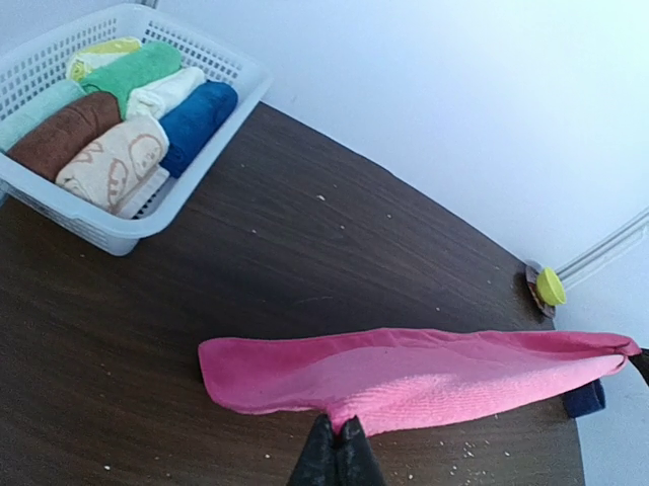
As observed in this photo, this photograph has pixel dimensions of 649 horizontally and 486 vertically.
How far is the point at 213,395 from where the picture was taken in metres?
0.26

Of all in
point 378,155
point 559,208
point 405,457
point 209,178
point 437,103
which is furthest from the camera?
point 559,208

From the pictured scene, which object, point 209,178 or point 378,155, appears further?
point 378,155

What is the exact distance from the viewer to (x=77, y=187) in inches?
8.63

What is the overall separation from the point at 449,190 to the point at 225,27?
1.788 feet

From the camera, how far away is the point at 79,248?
0.27 m

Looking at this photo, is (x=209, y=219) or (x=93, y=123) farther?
(x=209, y=219)

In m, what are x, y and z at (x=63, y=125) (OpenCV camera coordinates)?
(-0.253, -0.121, 0.236)

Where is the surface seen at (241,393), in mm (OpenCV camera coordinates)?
(-78, 121, 270)

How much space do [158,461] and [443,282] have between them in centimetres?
49.8

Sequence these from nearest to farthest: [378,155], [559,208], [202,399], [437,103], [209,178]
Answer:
[202,399] < [209,178] < [437,103] < [378,155] < [559,208]

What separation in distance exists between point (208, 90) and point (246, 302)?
277 mm

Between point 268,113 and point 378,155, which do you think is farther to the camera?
point 378,155

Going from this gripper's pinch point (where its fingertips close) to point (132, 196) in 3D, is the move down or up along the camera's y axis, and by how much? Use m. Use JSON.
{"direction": "up", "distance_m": 0.109}

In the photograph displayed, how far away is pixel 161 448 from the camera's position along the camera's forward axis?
0.734 ft

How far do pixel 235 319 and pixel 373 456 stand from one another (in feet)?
0.92

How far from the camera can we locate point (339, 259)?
17.96 inches

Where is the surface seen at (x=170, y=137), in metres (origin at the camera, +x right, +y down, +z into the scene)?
(-0.177, -0.127, 0.330)

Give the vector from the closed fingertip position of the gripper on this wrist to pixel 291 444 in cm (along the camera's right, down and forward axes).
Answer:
(-4.0, 12.8, 19.3)

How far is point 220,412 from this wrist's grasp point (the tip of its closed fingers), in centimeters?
22.2

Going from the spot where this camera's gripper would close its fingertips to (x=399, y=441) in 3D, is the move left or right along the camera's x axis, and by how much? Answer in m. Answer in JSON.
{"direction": "right", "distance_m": 0.075}

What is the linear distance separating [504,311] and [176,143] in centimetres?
66.1

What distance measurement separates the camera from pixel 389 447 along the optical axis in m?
0.34

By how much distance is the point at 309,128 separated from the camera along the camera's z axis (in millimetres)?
600

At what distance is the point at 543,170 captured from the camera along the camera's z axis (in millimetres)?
632

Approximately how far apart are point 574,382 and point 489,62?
508 mm

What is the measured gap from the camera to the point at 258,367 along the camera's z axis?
0.30 metres
